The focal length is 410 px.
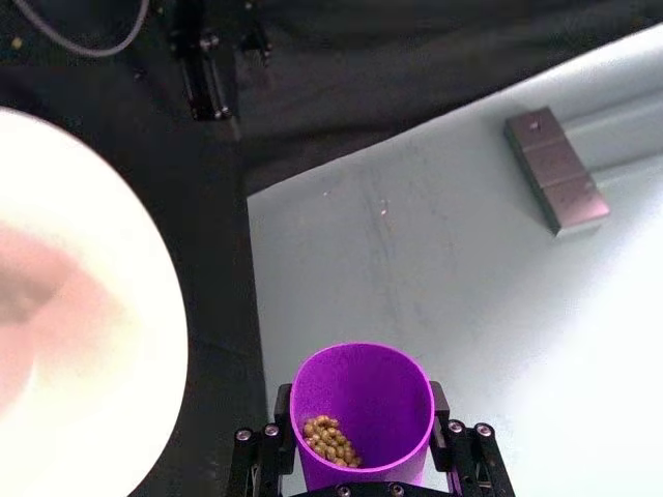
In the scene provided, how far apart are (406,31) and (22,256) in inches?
30.70

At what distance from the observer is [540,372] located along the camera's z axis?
665 mm

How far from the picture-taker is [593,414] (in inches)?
24.53

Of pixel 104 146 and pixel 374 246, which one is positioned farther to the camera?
pixel 374 246

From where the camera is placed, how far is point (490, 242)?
2.535 feet

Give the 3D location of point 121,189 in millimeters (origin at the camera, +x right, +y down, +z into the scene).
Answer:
(-94, -27, 182)

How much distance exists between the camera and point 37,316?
0.632ft

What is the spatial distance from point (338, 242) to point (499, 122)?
435 millimetres

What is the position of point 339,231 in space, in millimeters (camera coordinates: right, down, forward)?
(18, -37, 865)

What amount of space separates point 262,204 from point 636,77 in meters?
0.837

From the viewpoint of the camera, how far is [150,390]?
0.179 metres

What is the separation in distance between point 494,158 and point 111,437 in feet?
2.774

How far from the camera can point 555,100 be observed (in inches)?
33.76

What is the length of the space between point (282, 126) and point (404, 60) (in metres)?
0.282

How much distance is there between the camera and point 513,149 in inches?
33.00

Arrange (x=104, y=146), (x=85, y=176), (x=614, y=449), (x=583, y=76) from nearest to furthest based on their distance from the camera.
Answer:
(x=85, y=176) → (x=104, y=146) → (x=614, y=449) → (x=583, y=76)

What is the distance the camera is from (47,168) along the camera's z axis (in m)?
0.158

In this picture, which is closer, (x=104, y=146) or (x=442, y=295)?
(x=104, y=146)

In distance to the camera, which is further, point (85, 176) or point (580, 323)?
point (580, 323)

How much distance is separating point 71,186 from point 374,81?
76.3 centimetres

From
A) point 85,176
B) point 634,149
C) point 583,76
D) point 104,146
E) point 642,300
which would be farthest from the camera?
point 583,76

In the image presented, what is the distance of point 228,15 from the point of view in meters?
0.276

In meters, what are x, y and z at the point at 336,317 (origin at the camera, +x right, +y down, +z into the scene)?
(0.010, 0.132, 0.791)
